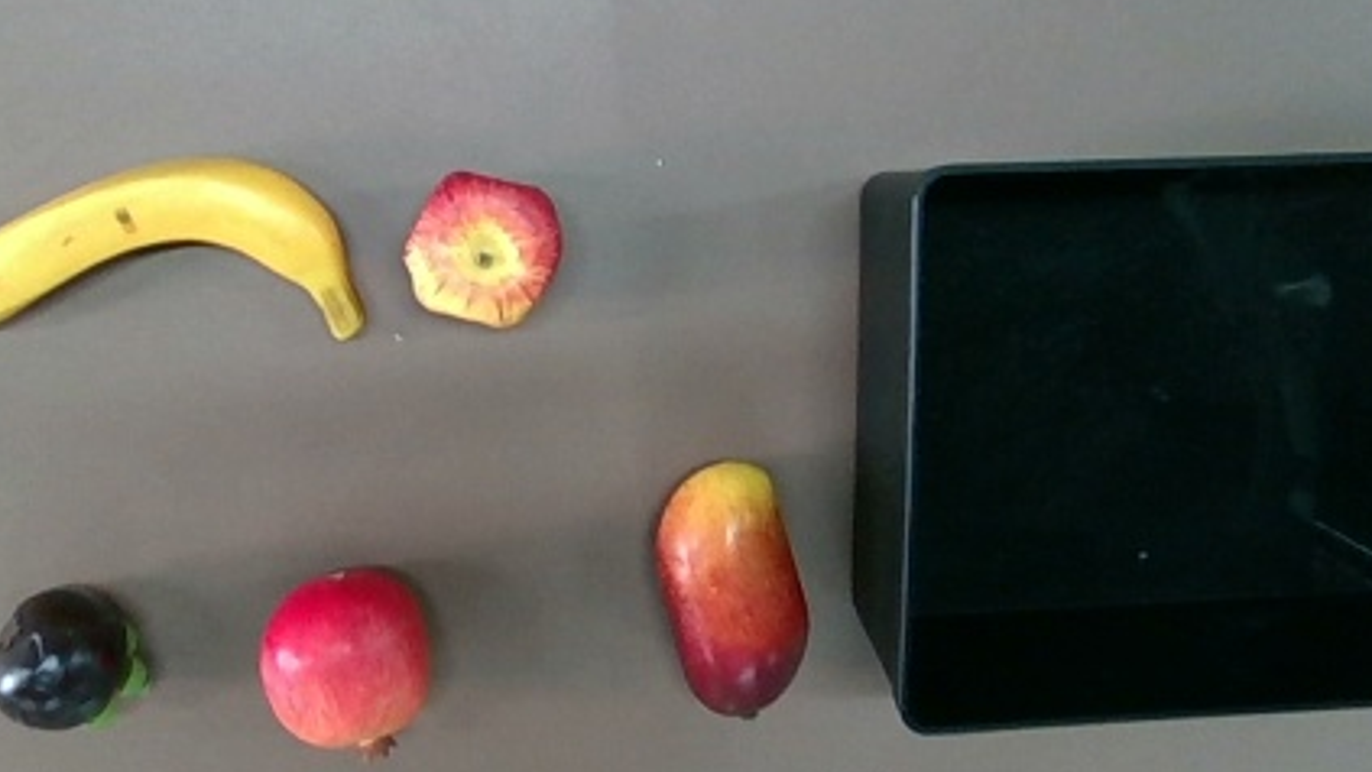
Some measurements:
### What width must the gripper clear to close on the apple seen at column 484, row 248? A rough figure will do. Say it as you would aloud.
sixty-two millimetres

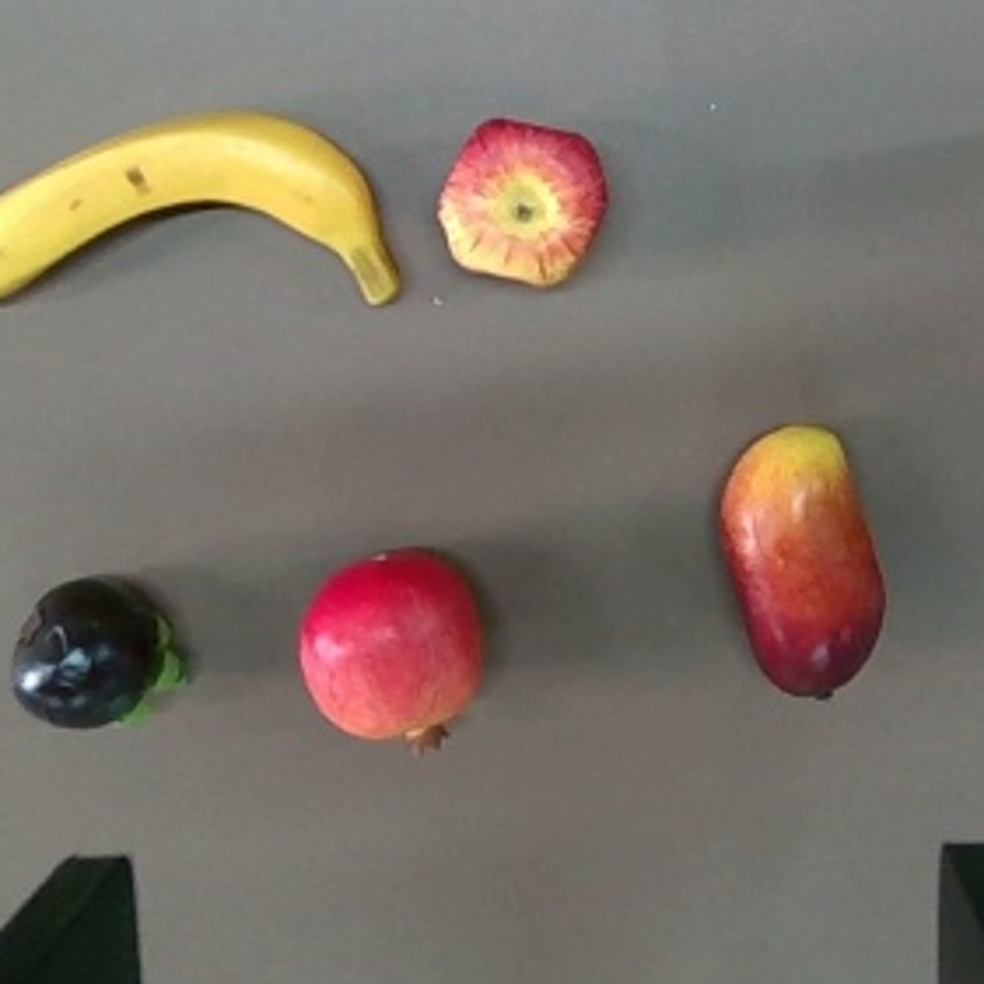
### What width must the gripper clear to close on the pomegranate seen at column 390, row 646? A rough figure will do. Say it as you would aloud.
seventy-eight millimetres

